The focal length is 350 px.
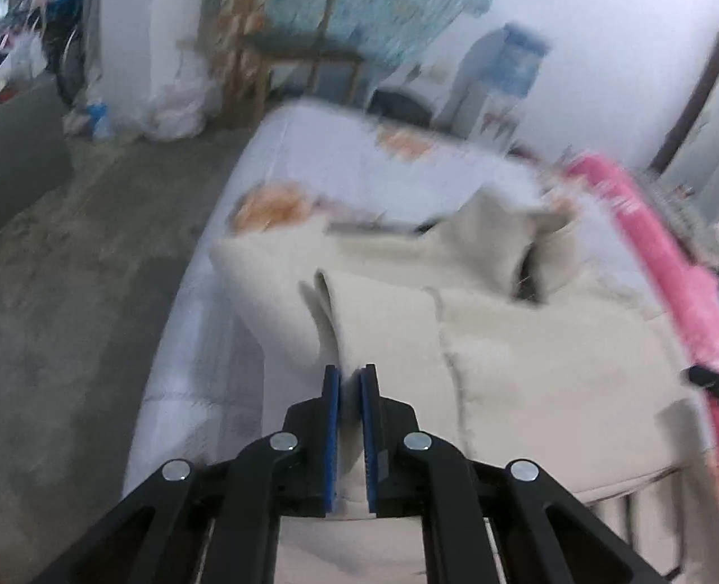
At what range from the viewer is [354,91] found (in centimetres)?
114.0

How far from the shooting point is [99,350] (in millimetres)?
598

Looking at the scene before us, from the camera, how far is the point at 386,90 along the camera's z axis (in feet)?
4.869

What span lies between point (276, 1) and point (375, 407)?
190.0cm

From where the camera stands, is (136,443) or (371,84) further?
(371,84)

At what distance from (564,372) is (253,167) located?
1.115 ft

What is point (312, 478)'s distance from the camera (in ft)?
0.219

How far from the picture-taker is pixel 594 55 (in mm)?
1249

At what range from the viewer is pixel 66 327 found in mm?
593

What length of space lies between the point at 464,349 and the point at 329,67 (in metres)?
1.617

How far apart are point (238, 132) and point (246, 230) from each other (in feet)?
4.078

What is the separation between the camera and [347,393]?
116mm

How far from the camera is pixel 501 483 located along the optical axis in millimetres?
64

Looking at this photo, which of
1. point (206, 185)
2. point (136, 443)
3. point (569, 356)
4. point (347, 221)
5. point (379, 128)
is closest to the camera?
point (136, 443)

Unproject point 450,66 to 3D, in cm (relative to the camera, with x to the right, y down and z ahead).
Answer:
(50.1, -121.1, 151.7)

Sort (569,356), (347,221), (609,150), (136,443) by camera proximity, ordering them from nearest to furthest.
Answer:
1. (136,443)
2. (569,356)
3. (347,221)
4. (609,150)

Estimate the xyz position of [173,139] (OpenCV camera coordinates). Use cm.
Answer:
(-72.4, -60.3, 111.2)

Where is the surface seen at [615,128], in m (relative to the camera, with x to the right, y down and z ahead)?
(1.668, -1.049, 1.568)

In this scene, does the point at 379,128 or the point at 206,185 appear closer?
the point at 379,128

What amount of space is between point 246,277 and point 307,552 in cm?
13.7

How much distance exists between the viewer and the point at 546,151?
1779mm

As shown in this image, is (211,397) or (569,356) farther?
(569,356)

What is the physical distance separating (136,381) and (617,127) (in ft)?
8.739
